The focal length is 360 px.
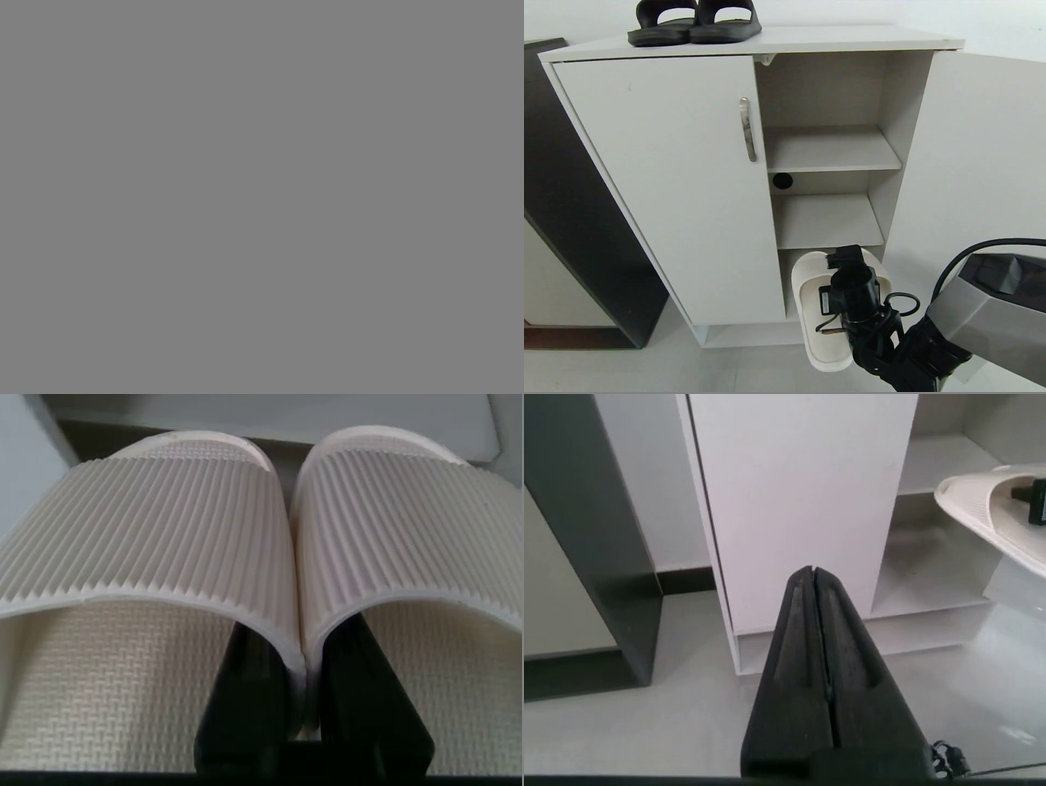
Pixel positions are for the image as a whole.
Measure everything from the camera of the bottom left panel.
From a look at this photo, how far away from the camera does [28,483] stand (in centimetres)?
18.5

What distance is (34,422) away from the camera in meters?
0.153

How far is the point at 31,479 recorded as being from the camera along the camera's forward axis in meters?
0.183

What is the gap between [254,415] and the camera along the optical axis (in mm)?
286

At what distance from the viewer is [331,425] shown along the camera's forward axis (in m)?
0.278

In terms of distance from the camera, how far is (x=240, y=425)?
0.921ft

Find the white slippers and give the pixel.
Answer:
(173, 536)

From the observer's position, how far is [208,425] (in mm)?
283

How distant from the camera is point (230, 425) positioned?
11.09 inches
